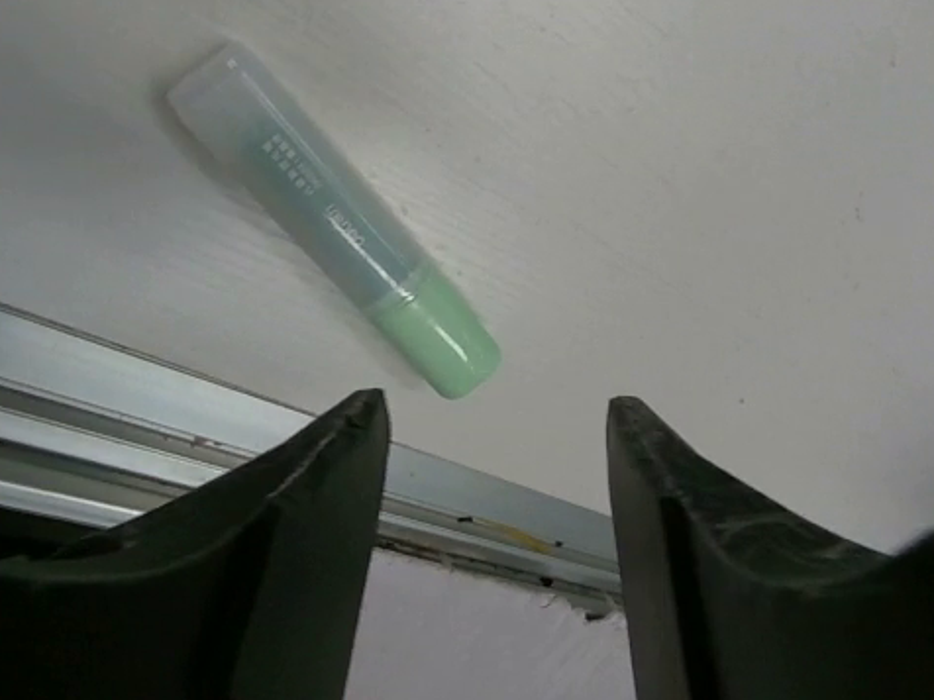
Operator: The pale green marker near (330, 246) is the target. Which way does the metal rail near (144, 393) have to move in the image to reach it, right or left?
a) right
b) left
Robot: a
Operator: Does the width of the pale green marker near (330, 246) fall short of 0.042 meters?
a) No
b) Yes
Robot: b
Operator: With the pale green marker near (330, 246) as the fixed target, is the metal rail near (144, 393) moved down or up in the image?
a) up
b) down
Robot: a
